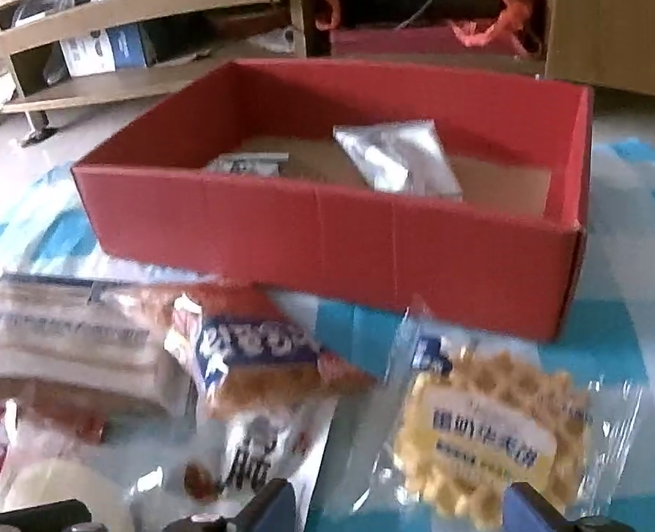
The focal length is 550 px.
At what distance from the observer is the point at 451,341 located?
0.845 ft

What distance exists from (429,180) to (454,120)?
8.6 centimetres

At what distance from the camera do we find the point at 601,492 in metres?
0.183

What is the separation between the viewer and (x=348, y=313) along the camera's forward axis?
0.280m

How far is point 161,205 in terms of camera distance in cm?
29.1

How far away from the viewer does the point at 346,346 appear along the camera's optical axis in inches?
10.44

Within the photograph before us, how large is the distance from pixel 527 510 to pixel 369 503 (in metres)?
0.114

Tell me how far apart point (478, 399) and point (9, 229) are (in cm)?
38.6

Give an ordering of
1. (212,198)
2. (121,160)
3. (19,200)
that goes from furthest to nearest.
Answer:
(19,200), (121,160), (212,198)

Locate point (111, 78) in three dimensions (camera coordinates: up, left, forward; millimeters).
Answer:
(403, 453, 1039)

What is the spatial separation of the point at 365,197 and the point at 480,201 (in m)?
0.134

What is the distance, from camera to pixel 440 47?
32.50 inches

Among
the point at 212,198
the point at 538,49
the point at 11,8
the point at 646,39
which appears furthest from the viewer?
the point at 11,8

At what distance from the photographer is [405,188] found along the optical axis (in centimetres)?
29.3

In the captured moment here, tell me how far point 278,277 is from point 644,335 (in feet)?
0.637

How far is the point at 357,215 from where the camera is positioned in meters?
0.241

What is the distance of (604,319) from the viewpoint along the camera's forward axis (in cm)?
25.5

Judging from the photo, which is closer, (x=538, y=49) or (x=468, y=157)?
(x=468, y=157)

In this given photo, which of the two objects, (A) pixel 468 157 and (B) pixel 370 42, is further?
(B) pixel 370 42

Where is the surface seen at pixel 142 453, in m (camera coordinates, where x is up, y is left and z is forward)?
(-0.083, 0.088, 0.233)

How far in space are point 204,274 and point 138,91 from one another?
79.2 centimetres

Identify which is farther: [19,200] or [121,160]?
[19,200]

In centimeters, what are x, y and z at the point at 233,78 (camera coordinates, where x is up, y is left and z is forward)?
(15.5, 7.9, 42.7)
